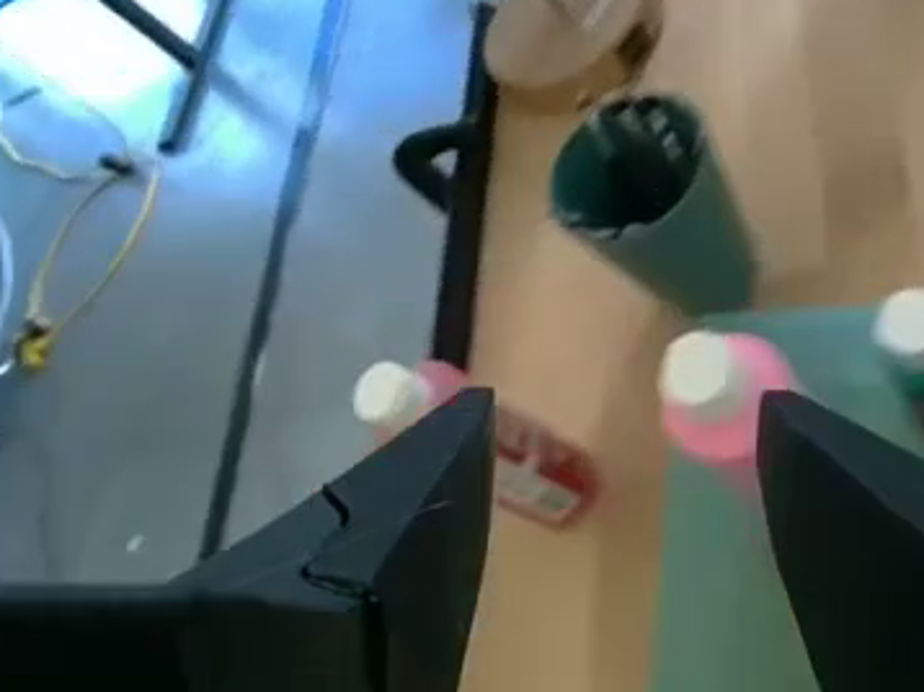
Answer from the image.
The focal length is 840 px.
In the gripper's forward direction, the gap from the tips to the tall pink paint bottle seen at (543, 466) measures 27.2 cm.
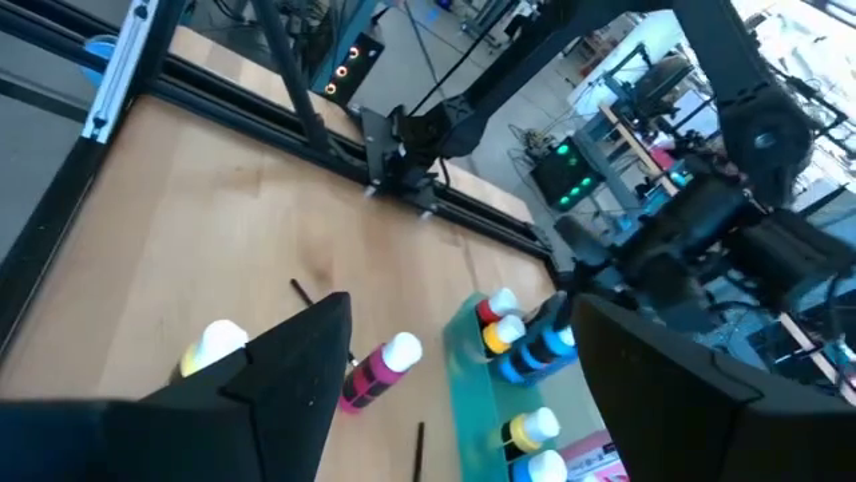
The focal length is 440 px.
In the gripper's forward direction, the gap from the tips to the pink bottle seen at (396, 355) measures 20.1 cm.
